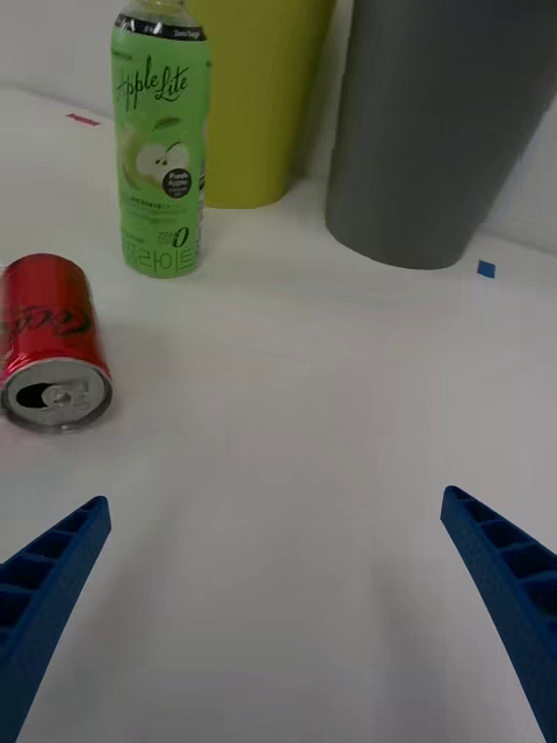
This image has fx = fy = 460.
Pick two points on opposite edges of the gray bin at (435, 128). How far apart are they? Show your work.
True size ≈ 16.8 cm
Opposite edges: (338, 113), (529, 141)
Size in pixels = √((529 - 338)² + (141 - 113)²) = 193 px
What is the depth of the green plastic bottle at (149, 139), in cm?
30.8
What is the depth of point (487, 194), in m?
0.417
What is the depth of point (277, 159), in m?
0.477
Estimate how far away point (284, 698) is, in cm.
17.3
